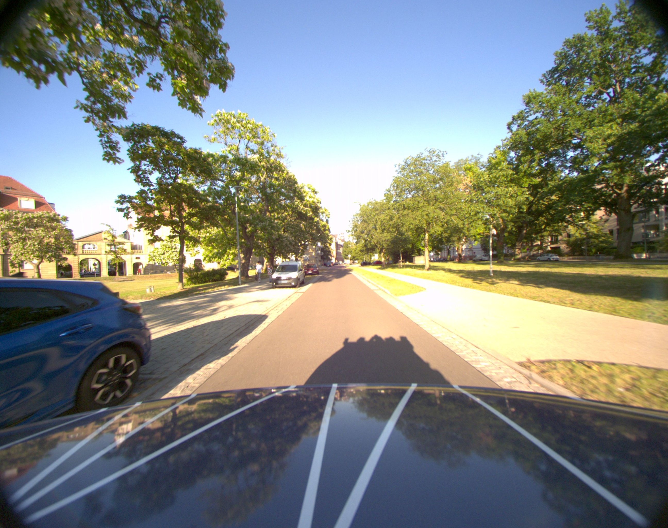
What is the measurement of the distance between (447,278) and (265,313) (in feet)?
39.8

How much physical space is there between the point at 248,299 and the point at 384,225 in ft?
48.5

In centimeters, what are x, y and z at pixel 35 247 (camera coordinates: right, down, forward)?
(-4575, -298, 3578)

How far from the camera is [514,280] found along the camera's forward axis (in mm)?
11936

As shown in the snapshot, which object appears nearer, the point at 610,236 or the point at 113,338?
the point at 113,338

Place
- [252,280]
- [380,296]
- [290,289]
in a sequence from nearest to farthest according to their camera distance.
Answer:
[380,296] → [290,289] → [252,280]

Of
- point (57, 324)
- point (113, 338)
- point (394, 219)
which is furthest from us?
point (394, 219)

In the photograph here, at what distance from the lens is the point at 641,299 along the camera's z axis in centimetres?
650

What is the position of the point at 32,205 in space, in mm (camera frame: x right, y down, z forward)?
(-63223, -12825, 48985)

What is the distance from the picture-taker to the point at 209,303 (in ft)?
33.2

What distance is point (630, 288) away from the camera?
327 inches

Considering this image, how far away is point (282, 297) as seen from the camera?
11752mm

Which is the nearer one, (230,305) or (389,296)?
(230,305)

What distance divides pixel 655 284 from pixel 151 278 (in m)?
62.1

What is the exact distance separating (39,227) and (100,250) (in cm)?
1727

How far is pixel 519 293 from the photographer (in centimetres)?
892

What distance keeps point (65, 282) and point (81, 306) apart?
2230 inches

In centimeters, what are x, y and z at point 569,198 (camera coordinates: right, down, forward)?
(2074, -598, 2076)

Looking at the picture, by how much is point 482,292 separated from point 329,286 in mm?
9265

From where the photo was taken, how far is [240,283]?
16.9 m

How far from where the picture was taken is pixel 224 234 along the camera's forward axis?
82.3 ft

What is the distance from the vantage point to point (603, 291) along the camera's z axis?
8.05 m

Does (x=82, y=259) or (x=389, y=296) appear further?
(x=82, y=259)
